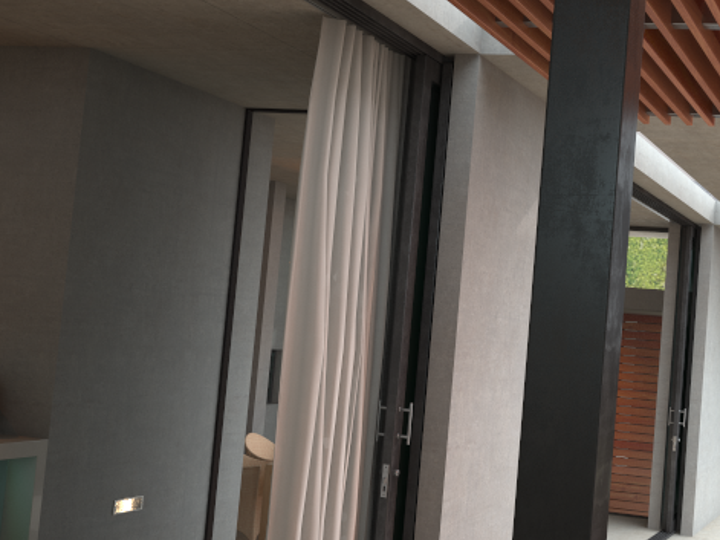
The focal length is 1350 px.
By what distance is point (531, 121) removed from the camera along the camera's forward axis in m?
7.31

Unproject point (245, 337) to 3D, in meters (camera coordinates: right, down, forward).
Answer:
(-0.75, 0.44, 9.09)

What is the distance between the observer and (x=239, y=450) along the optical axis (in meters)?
9.12

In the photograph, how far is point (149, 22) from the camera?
6450mm

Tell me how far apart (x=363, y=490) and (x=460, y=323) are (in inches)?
35.5

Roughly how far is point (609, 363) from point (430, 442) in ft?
14.2

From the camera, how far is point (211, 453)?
878cm

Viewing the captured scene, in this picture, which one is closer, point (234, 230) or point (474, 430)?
point (474, 430)

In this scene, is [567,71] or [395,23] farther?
[395,23]

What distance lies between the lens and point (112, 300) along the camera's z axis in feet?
25.0

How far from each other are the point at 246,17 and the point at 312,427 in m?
1.86

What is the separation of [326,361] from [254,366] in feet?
25.0

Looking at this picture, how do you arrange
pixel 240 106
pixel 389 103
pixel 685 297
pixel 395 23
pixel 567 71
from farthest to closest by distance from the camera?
pixel 685 297 → pixel 240 106 → pixel 389 103 → pixel 395 23 → pixel 567 71

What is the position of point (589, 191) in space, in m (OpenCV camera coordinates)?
(0.36, -0.12, 2.08)

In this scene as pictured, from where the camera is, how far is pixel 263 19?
20.1ft

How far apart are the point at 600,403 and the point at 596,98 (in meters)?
0.47

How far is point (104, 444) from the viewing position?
7652mm

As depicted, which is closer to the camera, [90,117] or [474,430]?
[474,430]

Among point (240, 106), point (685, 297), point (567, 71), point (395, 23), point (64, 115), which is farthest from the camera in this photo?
point (685, 297)

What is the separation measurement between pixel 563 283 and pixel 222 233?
22.1 ft

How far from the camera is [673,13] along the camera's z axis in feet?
15.7

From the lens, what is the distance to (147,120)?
7.81 metres

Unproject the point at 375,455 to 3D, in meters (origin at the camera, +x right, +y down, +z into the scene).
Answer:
(0.08, 0.88, 6.48)
